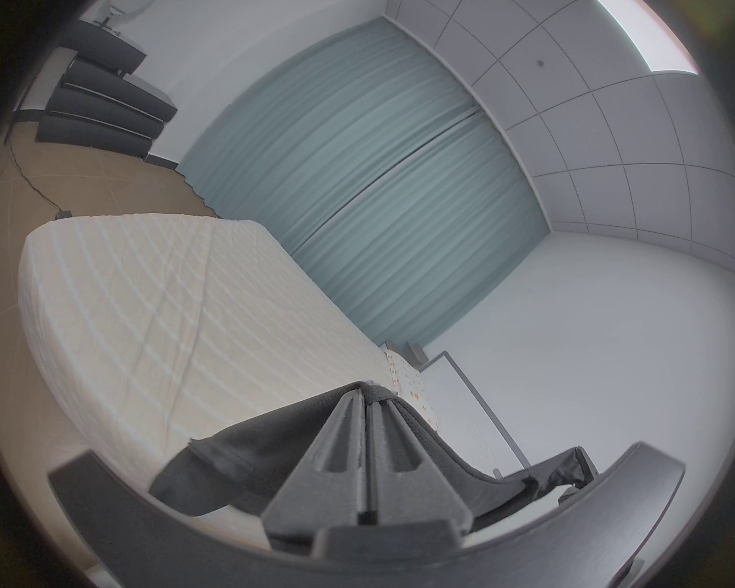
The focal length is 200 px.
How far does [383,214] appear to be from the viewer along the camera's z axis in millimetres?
1718

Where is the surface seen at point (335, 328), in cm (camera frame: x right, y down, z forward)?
(-19.8, 22.7, 126.1)

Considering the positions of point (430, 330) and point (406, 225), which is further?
point (430, 330)

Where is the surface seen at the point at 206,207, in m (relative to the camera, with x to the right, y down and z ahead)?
(-1.582, -0.850, 1.535)

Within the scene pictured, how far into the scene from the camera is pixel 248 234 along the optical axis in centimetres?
106.9

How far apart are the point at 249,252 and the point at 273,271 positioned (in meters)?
0.17

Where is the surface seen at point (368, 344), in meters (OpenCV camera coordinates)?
(0.018, 0.415, 1.593)

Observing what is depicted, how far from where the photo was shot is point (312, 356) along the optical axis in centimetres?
81.4

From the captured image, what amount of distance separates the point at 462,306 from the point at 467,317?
139 mm

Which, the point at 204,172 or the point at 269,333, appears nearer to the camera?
the point at 269,333

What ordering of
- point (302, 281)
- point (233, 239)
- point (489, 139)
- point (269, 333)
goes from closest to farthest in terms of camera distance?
point (269, 333)
point (233, 239)
point (302, 281)
point (489, 139)

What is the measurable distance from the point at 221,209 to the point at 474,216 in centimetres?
250.1

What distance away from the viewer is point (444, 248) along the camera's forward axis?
186.3 cm

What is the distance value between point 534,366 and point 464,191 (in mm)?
1672

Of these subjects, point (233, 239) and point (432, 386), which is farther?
point (432, 386)

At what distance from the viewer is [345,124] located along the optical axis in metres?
1.44

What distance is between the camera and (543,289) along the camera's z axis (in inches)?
59.00

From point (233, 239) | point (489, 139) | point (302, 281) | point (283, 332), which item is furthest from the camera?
point (489, 139)

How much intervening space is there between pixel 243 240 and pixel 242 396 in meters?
0.87

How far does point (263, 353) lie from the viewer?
589 millimetres

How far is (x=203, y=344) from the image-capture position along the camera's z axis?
410 millimetres

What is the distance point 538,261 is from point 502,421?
69.72 inches

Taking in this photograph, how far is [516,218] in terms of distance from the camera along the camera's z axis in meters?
1.83
